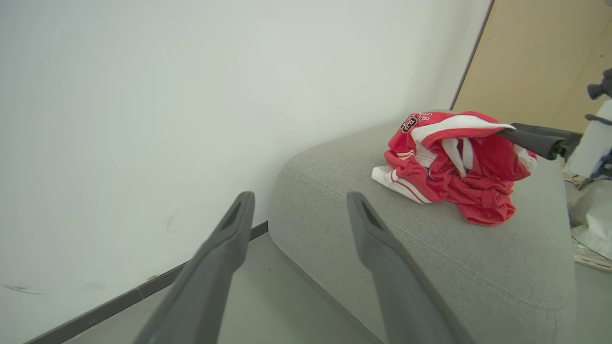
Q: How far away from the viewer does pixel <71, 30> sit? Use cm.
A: around 27.9 cm
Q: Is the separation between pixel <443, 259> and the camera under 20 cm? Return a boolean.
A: false
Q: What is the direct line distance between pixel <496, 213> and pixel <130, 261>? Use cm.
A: around 67.8 cm
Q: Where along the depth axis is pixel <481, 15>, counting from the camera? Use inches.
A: around 47.7 in
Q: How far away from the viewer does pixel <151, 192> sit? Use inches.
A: around 17.6 in
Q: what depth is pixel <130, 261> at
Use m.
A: around 0.478 m
